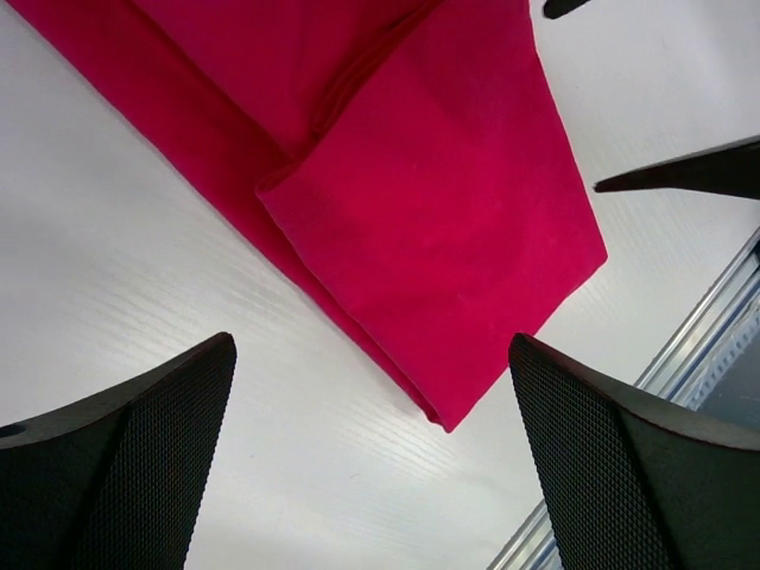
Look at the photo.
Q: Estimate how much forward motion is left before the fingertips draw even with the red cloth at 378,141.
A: 100 millimetres.
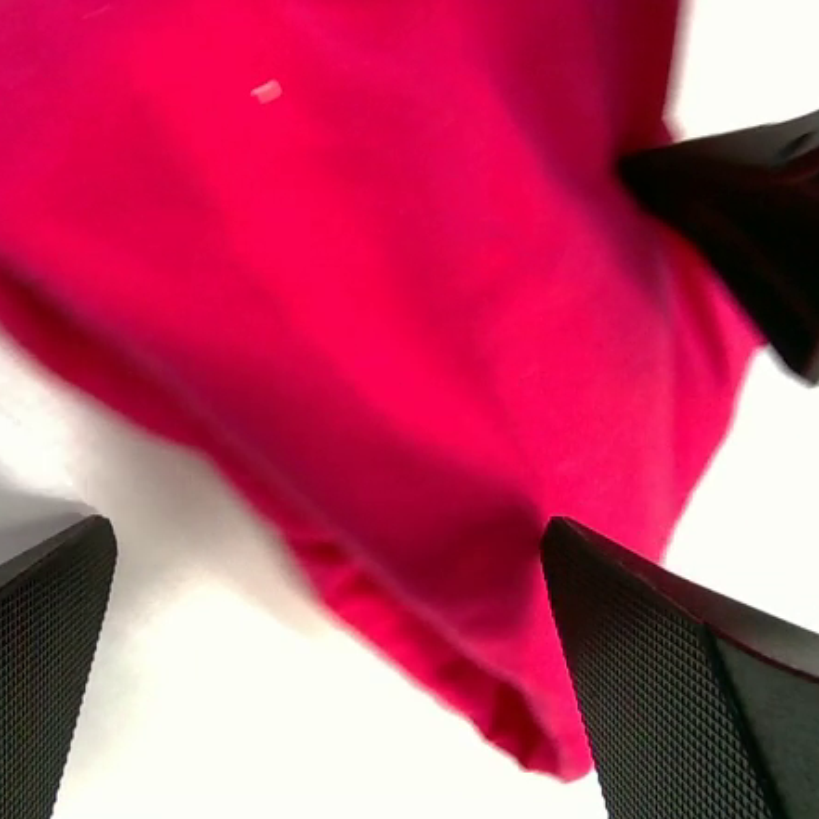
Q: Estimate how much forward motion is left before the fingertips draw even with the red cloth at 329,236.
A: 27 millimetres.
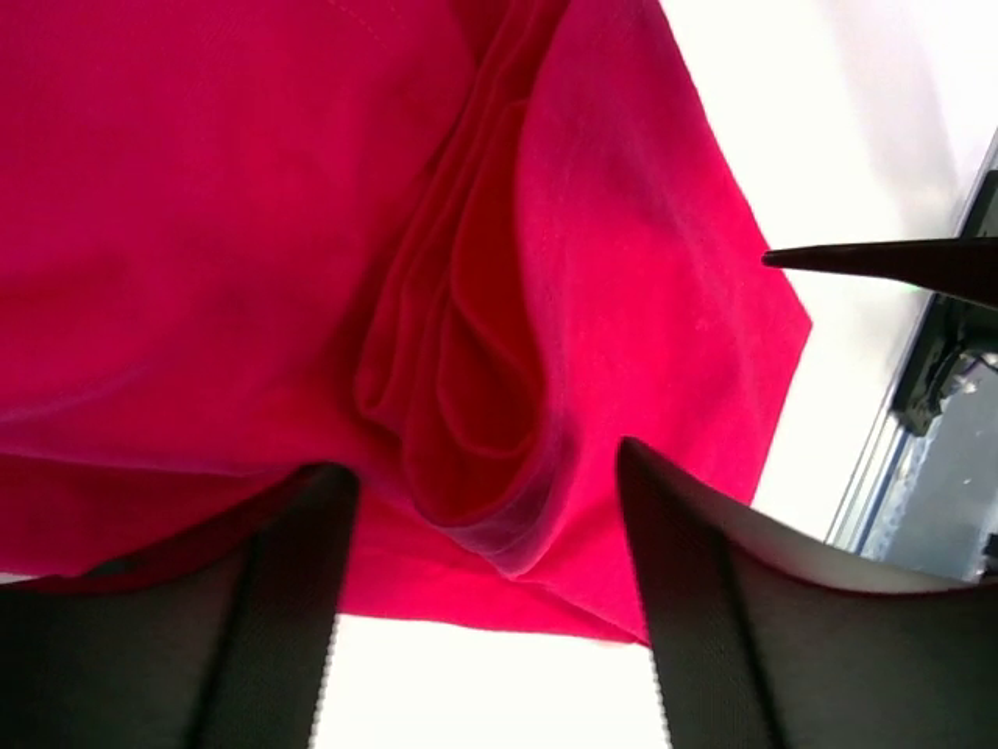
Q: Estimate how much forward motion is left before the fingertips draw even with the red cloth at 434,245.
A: 32 millimetres.
